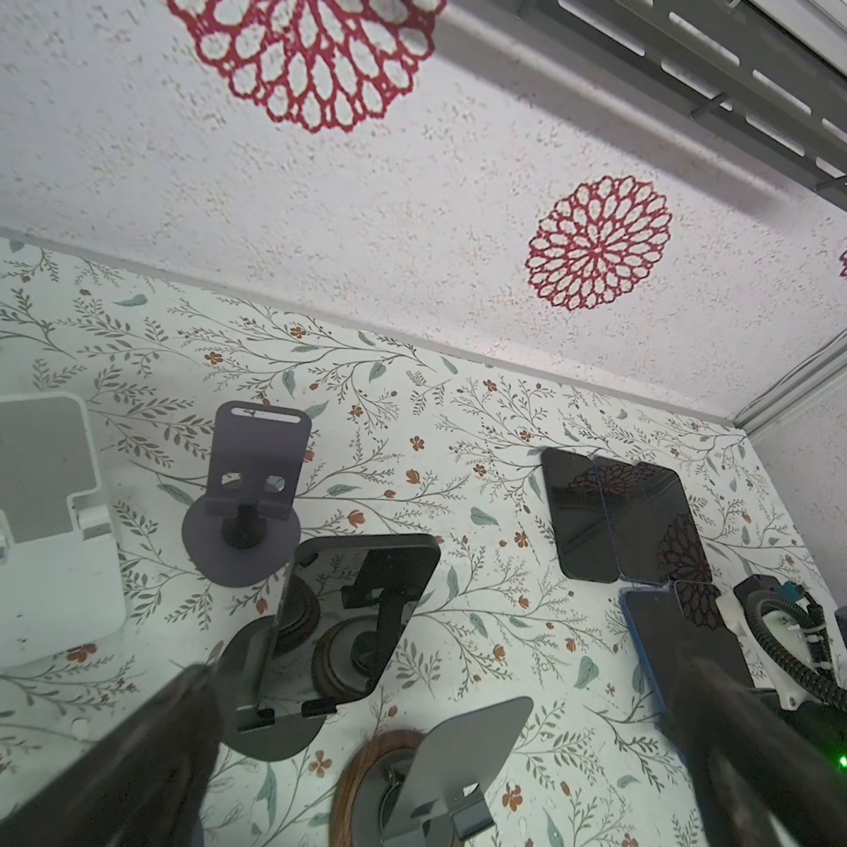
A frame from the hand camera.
Q: Compute the distance along the gripper's forward axis from the finger tips to the phone at [355, 615]. Round it.
A: 11 cm
Q: Which direction and how far sideways to align the fingertips with the phone at [355, 615]? Round it.
A: 5 cm left
